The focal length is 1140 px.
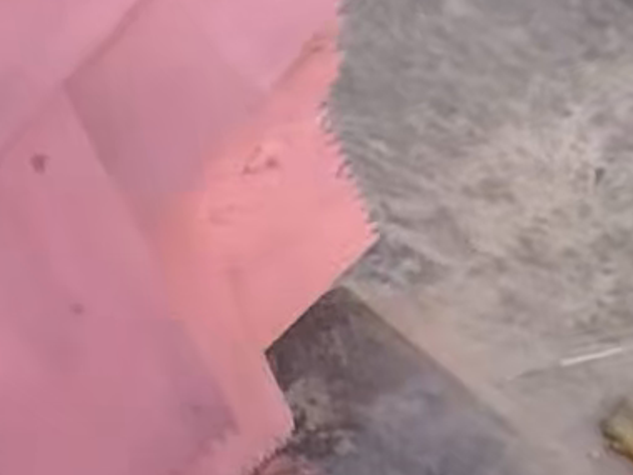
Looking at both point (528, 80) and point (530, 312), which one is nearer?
point (530, 312)

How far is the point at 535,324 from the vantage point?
185.6cm

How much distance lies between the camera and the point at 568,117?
2.173 m

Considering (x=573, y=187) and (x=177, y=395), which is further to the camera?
(x=573, y=187)

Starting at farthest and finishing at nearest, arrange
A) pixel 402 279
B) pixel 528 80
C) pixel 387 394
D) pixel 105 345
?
pixel 528 80
pixel 402 279
pixel 387 394
pixel 105 345

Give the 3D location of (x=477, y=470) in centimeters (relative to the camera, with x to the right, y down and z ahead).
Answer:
(23.1, 33.6, 165.9)

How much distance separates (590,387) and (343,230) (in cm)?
46.1

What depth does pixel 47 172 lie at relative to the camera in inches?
48.94

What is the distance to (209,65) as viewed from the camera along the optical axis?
1.322 metres

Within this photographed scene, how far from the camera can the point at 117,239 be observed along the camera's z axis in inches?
50.92

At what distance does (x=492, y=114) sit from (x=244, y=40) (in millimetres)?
850

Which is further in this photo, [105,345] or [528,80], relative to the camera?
[528,80]

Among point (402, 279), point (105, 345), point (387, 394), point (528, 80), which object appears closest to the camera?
point (105, 345)

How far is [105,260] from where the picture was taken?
1.296 metres

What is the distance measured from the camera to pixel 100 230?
1286 mm

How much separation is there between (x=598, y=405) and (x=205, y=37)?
0.861 meters

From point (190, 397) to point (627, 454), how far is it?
2.296ft

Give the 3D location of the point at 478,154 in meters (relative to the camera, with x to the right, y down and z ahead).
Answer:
(0.289, -0.149, 2.052)

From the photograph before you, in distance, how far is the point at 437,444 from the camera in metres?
1.679

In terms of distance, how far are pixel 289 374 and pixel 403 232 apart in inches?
14.63

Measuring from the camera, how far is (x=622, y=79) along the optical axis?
2.236 meters

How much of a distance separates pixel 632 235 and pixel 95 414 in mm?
1043

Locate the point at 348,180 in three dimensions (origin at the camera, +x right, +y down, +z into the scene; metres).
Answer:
(0.046, -0.081, 1.646)
